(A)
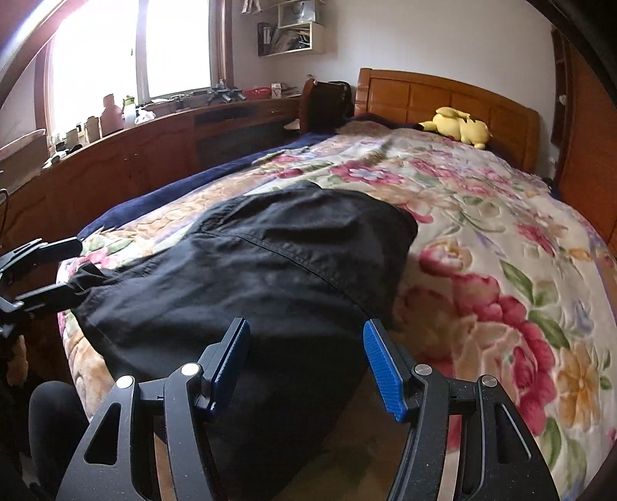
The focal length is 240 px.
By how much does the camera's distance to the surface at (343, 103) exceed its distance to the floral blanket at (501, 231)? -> 102 centimetres.
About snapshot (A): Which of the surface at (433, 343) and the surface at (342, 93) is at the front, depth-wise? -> The surface at (433, 343).
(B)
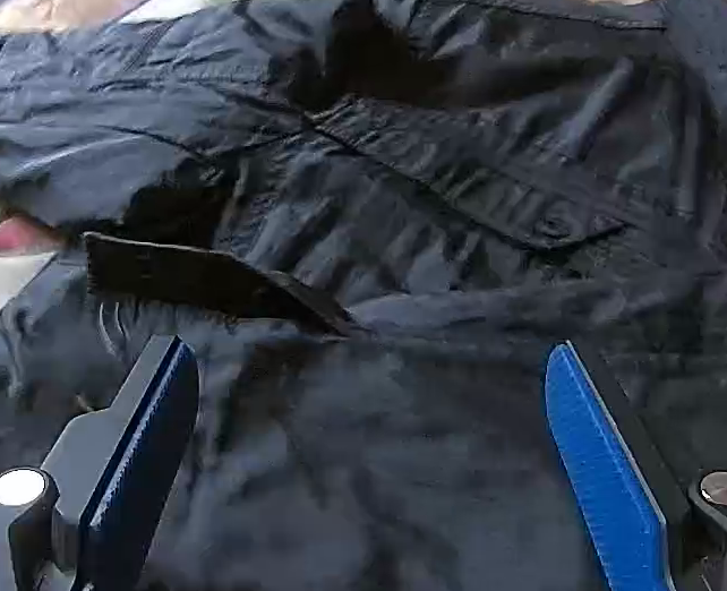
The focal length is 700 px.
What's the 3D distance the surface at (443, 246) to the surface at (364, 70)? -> 12 centimetres.
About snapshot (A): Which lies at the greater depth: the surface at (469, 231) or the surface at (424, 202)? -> The surface at (424, 202).
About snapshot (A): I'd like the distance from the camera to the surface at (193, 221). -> 47 centimetres.
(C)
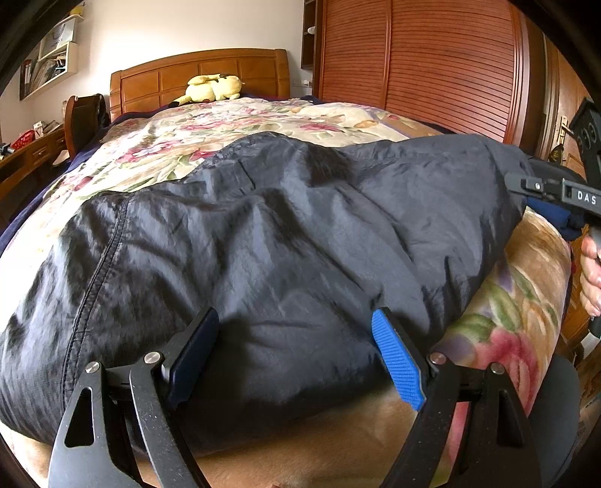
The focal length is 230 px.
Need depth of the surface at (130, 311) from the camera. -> 11 centimetres.
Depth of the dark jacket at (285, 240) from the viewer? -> 16 centimetres.
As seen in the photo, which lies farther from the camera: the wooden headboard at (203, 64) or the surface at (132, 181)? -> The wooden headboard at (203, 64).
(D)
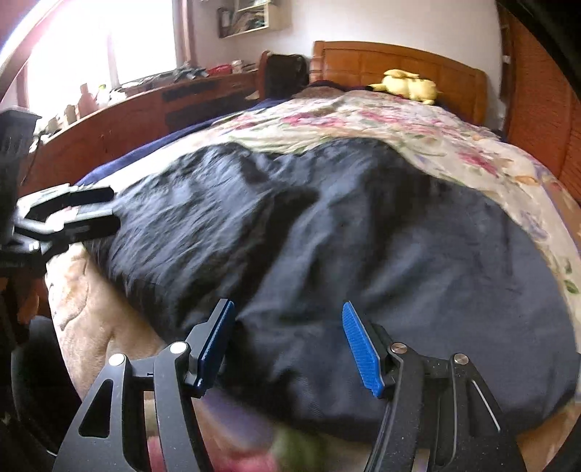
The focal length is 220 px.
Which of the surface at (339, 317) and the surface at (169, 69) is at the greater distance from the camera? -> The surface at (169, 69).
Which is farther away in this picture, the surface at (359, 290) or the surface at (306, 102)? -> The surface at (306, 102).
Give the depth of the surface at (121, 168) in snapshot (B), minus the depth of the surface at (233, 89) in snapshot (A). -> -101 centimetres.
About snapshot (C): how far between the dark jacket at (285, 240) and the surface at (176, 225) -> 9 centimetres.
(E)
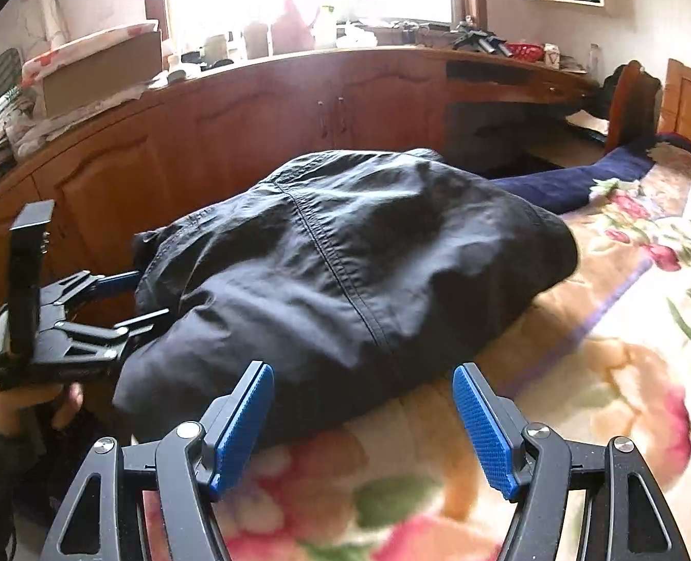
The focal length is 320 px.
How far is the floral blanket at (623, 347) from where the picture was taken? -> 21 centimetres.
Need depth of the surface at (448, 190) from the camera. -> 23 centimetres.
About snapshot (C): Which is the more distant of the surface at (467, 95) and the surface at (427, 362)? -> The surface at (467, 95).
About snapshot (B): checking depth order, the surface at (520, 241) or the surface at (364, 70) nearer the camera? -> The surface at (520, 241).
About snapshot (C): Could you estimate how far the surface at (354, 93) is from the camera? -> 117 centimetres.
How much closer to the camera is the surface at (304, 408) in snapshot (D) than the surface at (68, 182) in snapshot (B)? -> 25 centimetres.
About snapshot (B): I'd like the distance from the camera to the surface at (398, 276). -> 32 centimetres.
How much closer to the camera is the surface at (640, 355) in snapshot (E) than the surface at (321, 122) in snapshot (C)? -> 58 centimetres.
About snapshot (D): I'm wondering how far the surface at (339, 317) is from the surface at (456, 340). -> 7 centimetres.
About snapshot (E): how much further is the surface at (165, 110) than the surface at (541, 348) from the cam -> 36 centimetres.
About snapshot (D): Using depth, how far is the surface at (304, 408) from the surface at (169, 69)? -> 220 centimetres.
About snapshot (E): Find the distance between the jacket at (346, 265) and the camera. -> 20 centimetres.
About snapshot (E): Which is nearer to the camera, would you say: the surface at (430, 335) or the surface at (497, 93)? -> The surface at (430, 335).
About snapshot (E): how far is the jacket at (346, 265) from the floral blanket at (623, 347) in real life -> 26 centimetres.
